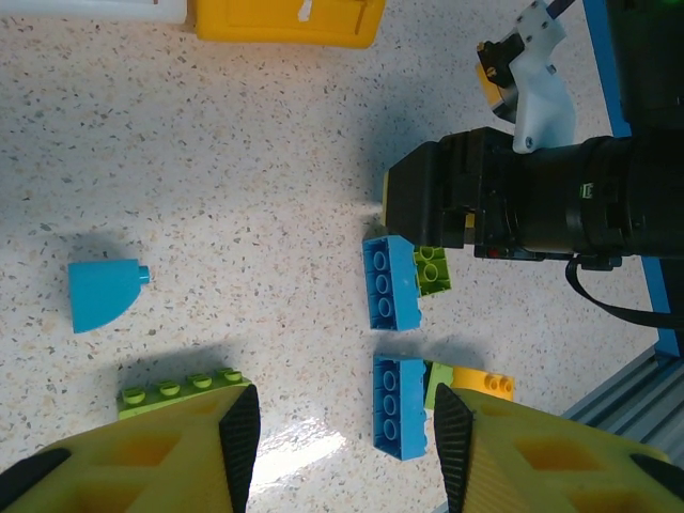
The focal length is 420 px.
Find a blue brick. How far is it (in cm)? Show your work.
Pixel: (398, 406)
Opposite edges: (398, 458), (400, 358)
Span in pixels = sqrt((400 - 398)^2 + (458 - 358)^2) = 100 px
Real span: about 6.5 cm
Distance from the camera = focal length * real span / span in pixels = 420 * 6.5 / 100 = 27.3 cm
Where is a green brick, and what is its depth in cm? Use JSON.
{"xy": [182, 387], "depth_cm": 21.1}
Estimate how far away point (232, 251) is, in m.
0.253
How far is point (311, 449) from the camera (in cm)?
26.5
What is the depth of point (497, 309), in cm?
36.6
